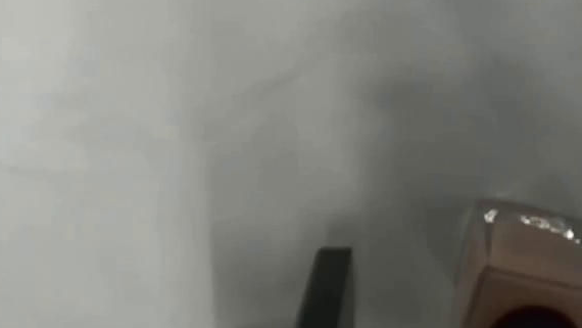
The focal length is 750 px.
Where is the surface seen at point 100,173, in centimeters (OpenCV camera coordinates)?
(-4.4, 0.2, 18.9)

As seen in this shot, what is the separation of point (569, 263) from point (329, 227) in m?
0.06

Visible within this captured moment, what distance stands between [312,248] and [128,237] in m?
0.05

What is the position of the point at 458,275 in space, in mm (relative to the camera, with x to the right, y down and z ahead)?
(37, 25, 162)

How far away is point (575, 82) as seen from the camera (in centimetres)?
15.6

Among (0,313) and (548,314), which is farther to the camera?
(0,313)

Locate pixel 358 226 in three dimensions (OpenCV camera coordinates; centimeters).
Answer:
(1.6, 1.5, 17.7)

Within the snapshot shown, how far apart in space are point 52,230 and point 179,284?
34mm

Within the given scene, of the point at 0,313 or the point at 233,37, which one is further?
the point at 0,313

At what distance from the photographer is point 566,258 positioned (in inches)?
5.61

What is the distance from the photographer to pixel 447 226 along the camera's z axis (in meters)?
0.17

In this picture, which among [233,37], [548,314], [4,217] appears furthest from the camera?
[4,217]

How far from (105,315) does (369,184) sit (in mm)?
76

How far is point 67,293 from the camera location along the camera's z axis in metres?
0.20

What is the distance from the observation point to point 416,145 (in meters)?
0.17

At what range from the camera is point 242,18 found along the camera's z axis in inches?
6.72

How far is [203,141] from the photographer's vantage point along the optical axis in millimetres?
180

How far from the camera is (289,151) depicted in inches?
6.94

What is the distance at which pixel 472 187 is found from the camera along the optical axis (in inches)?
6.61

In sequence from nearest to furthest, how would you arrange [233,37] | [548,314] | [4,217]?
[548,314]
[233,37]
[4,217]

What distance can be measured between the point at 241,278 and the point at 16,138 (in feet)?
0.20

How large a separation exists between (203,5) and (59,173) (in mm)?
55
